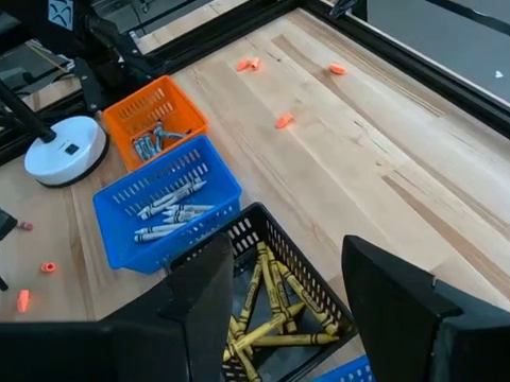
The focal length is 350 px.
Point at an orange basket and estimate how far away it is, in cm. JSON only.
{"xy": [160, 102], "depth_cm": 52.9}
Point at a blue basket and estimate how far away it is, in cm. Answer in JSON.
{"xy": [193, 160], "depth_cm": 43.4}
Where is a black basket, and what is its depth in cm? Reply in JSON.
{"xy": [283, 364], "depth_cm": 30.6}
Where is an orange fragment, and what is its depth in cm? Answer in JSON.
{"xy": [283, 121], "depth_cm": 48.1}
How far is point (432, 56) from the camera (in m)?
1.73
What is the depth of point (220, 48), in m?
0.63
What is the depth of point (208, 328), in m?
0.07
